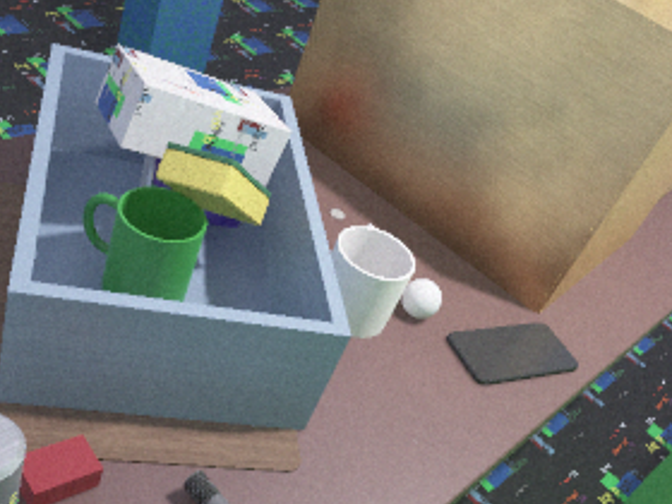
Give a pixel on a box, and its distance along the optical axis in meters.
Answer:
(188, 114), 0.758 meters

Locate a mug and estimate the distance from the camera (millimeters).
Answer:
[147, 255], 707 millimeters

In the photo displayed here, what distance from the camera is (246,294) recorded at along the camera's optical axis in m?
0.826

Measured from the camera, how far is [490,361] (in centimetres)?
87.4

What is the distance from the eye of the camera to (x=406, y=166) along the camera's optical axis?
1038 mm

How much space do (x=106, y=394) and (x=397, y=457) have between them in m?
0.265

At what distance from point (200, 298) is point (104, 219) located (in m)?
0.140

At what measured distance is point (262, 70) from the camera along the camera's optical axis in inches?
110.89

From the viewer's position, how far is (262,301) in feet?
2.712

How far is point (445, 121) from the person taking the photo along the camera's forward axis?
98.7 centimetres

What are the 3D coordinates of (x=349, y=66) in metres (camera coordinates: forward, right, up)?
(1.046, 0.015, 0.233)

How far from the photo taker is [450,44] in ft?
3.131

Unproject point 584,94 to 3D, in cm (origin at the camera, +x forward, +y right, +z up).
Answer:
(87.9, 25.9, 16.3)

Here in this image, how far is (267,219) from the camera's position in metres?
0.893
